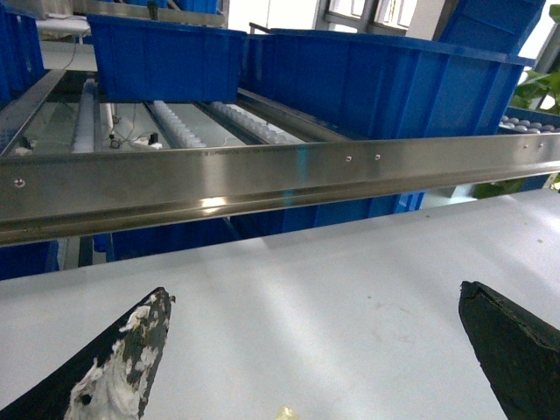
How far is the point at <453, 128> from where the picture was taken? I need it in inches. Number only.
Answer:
26
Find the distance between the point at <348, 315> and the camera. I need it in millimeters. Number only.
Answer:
480
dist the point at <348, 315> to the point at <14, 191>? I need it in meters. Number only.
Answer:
0.41
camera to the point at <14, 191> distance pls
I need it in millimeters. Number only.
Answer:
362
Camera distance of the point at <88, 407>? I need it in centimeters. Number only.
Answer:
7
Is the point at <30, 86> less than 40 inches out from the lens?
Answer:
Yes
